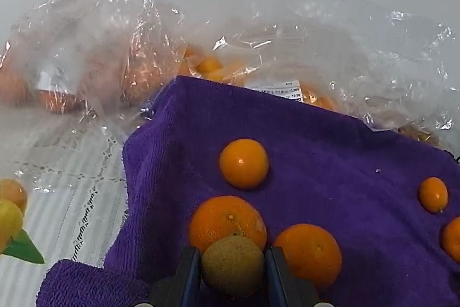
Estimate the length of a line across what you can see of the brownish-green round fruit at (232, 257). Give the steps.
Real span ~ 2.5 cm
Opposite edges: (232, 235), (232, 296)
Apparent span = 296 - 235 = 61 px
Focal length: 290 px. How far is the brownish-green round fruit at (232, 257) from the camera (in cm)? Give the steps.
Distance from the camera = focal length * real span / apparent span = 290 * 2.5 / 61 = 11.9 cm
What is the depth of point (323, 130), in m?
0.263
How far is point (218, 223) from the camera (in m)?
0.140
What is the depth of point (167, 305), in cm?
7.9
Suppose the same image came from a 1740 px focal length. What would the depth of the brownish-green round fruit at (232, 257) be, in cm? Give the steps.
Distance from the camera = focal length * real span / apparent span = 1740 * 2.5 / 61 = 71.3 cm
